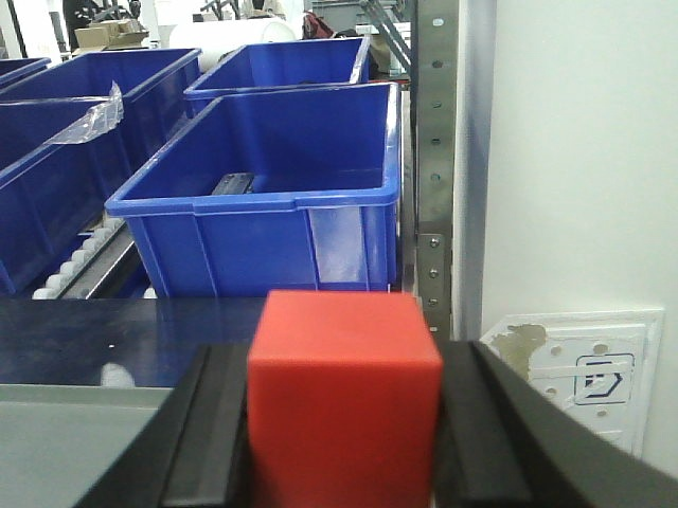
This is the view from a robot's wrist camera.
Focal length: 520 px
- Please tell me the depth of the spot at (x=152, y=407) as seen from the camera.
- Roughly 48.0 cm from the viewpoint.
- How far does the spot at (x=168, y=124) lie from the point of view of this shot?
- It's about 125.4 cm away.
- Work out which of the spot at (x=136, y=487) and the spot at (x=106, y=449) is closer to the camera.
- I'd say the spot at (x=136, y=487).
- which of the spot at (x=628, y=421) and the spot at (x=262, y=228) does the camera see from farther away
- It would be the spot at (x=628, y=421).
